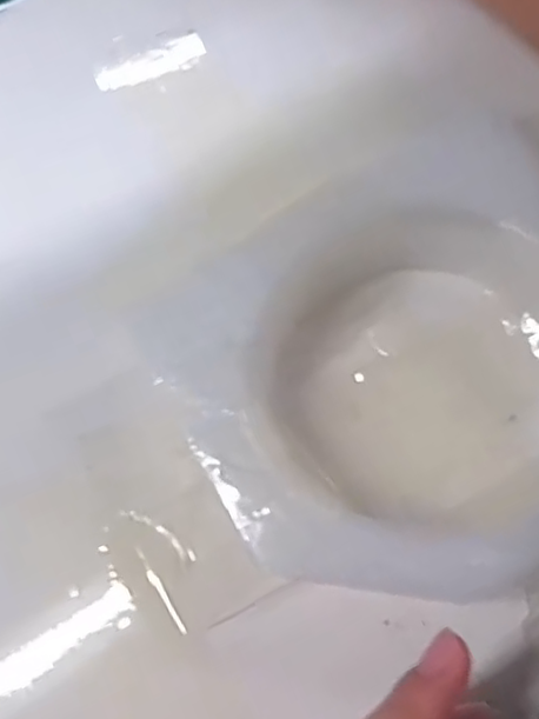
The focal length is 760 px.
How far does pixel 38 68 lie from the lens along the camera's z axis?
0.319 m

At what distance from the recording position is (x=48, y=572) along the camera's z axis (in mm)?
261

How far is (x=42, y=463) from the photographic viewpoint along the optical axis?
0.282m

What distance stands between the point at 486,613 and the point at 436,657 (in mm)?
73

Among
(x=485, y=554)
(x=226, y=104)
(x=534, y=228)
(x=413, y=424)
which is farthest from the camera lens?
(x=226, y=104)

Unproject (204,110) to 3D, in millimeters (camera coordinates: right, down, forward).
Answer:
(-27, -102, 318)

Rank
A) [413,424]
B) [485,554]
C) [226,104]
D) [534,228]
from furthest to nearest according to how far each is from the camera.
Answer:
1. [226,104]
2. [413,424]
3. [534,228]
4. [485,554]

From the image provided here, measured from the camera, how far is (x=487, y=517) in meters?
0.220

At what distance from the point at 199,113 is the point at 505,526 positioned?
207mm

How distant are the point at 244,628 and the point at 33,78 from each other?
232 mm

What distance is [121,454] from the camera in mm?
271

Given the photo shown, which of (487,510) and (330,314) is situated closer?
(487,510)

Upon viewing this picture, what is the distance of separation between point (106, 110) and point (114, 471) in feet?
0.498

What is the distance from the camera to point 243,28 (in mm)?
325

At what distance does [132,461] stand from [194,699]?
0.268 ft

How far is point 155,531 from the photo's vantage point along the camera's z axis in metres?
0.256

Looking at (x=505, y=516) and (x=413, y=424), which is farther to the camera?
(x=413, y=424)

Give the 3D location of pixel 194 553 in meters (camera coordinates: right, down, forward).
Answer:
(-0.025, 0.064, 0.249)

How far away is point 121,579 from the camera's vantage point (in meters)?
0.254

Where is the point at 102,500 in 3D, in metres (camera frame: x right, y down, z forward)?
(-0.058, 0.049, 0.264)

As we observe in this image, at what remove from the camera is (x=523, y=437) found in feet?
0.827

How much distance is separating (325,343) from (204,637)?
10.9 centimetres

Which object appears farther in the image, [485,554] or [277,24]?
[277,24]
